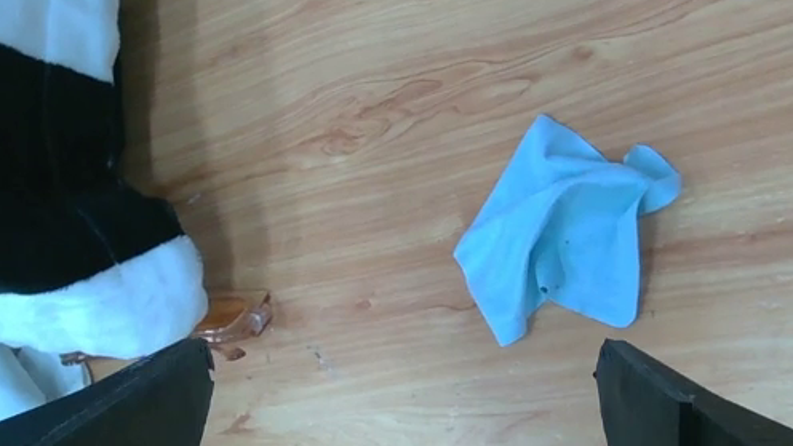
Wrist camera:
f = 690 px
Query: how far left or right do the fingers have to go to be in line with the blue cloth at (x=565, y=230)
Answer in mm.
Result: right 74
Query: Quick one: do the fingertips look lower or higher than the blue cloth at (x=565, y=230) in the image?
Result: lower
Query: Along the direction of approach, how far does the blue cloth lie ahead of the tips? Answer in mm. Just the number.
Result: 155
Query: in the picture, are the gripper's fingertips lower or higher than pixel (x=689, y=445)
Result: higher
